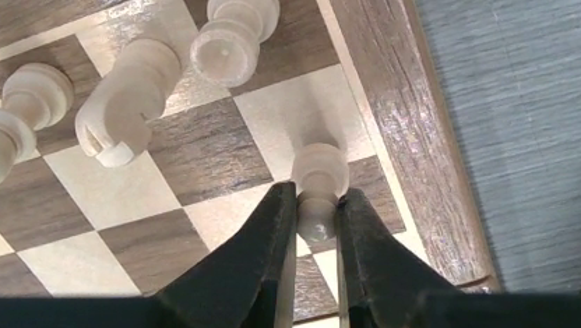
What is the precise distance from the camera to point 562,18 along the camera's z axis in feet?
0.546

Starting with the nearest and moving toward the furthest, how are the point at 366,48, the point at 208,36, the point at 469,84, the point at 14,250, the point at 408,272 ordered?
1. the point at 408,272
2. the point at 208,36
3. the point at 366,48
4. the point at 469,84
5. the point at 14,250

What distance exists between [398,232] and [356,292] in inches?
4.08

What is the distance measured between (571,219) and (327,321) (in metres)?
0.093

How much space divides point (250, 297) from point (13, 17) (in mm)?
113

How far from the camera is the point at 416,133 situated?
0.535ft

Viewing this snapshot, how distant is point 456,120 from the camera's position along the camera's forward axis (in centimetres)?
18.9

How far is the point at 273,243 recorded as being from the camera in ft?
0.341

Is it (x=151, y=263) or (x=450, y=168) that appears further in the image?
(x=151, y=263)

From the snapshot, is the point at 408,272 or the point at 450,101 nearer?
the point at 408,272

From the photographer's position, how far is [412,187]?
0.570 ft

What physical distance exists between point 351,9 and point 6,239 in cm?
13.4

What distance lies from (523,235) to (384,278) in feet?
0.478

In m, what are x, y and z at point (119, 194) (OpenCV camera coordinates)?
(-0.051, 0.009, 0.185)

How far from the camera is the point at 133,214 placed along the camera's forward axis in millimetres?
189

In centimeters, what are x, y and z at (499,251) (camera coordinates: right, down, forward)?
(7.7, 3.2, 22.0)

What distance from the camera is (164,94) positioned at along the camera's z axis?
0.479ft

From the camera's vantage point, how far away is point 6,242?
0.201 meters

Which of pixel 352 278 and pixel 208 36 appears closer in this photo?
pixel 352 278

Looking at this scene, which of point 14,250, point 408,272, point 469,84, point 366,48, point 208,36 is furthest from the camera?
point 14,250

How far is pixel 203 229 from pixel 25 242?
0.193 ft

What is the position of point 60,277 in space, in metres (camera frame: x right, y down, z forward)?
(-0.076, 0.037, 0.208)

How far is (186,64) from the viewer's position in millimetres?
158
